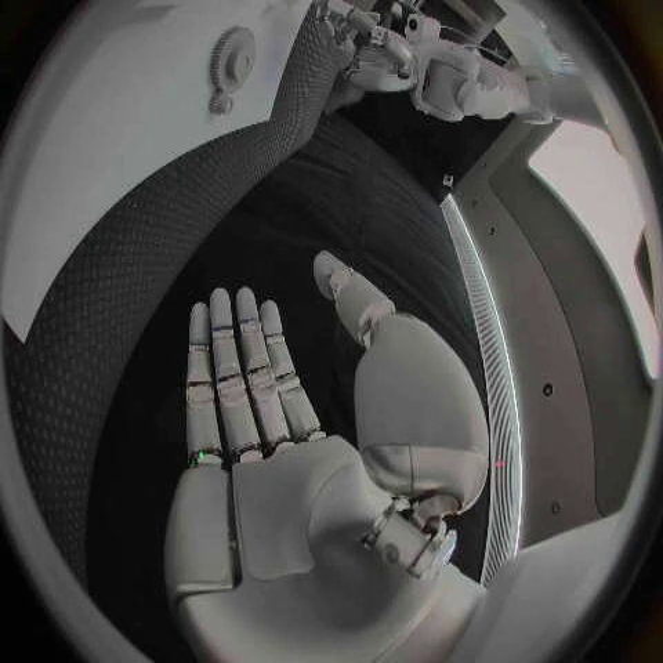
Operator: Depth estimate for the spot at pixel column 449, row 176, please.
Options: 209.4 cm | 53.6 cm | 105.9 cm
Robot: 209.4 cm
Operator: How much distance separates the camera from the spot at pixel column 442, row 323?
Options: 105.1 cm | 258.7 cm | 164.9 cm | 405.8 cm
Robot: 105.1 cm
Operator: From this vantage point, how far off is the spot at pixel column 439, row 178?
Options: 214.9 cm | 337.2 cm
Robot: 214.9 cm
